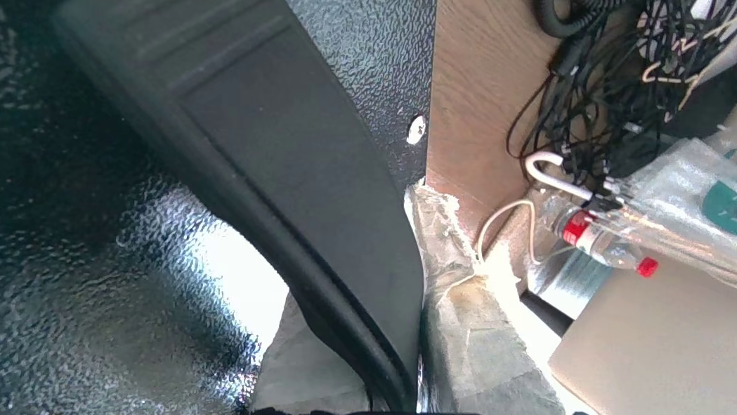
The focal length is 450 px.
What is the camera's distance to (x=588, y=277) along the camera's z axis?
1.102m

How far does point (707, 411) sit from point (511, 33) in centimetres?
66.4

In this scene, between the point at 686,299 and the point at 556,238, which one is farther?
the point at 556,238

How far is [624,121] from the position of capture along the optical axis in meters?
0.854

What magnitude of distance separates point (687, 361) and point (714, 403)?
6.8 centimetres

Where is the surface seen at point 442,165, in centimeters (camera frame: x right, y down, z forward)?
(10.4, -5.9, 65.4)

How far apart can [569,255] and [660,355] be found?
0.312 meters

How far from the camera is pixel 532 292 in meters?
1.018

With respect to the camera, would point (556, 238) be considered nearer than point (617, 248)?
No

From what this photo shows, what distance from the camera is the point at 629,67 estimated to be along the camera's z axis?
2.514 feet

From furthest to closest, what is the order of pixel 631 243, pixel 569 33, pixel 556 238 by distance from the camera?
pixel 556 238 → pixel 631 243 → pixel 569 33

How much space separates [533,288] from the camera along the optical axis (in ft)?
3.409

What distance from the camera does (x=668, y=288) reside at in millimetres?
806

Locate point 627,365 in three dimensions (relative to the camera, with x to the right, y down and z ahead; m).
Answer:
(0.457, 0.280, 0.809)

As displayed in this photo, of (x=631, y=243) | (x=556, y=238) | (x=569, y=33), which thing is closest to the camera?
(x=569, y=33)

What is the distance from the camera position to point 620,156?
865 mm

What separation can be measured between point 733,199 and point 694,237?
0.069 metres

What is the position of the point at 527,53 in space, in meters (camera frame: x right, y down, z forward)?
(0.222, -0.215, 0.655)

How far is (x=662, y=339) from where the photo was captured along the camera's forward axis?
79.0cm

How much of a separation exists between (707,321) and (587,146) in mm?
347

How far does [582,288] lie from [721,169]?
0.522m

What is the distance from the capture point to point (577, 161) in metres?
0.827
